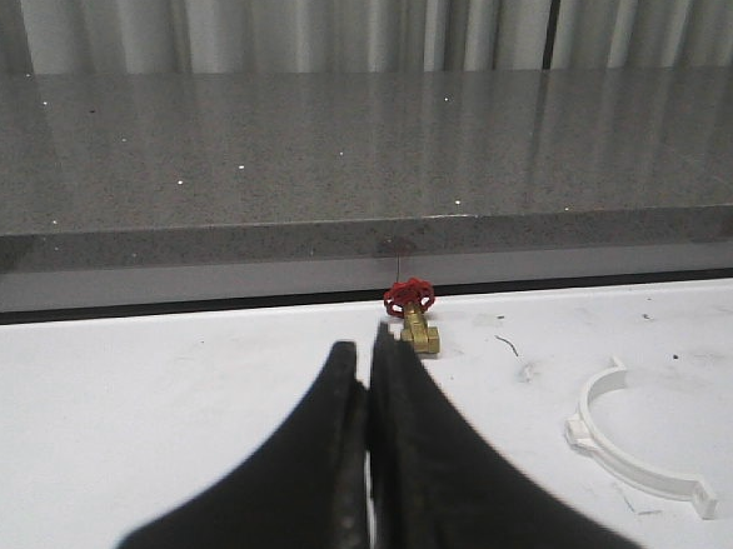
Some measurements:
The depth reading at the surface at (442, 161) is 73.1 cm.
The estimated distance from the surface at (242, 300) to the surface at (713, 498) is 44.1 cm.
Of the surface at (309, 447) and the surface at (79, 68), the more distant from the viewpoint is the surface at (79, 68).
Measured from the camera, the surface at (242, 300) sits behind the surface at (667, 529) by 23.1 cm.
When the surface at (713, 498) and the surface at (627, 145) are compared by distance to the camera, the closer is the surface at (713, 498).
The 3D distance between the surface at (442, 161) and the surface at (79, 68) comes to 75.5 cm.
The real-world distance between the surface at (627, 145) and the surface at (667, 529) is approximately 51.9 cm.
